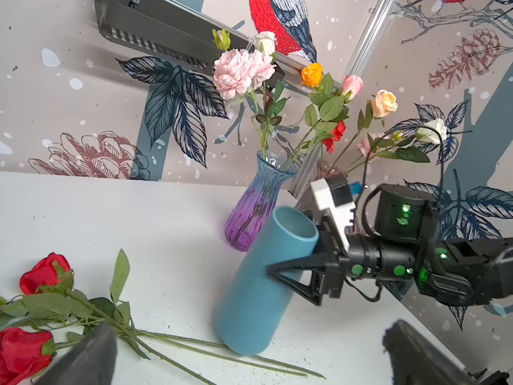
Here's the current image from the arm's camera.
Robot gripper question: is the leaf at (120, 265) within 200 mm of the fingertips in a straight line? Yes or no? No
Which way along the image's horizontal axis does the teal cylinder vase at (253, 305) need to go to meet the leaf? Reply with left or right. Left
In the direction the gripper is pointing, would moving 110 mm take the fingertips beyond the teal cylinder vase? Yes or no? No
